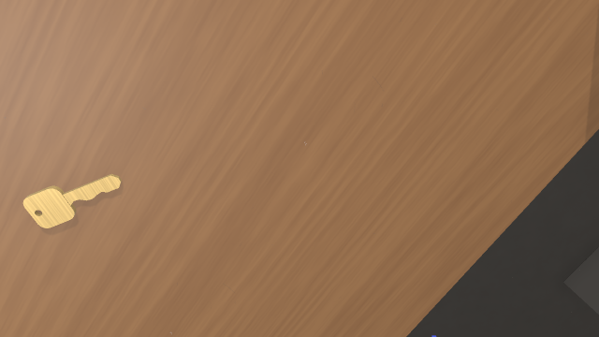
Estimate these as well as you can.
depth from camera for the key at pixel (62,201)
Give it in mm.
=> About 238 millimeters.
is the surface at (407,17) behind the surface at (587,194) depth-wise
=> No.
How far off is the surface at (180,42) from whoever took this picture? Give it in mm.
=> About 216 millimeters.
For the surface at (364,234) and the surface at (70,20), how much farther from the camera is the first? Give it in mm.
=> About 81 millimeters.
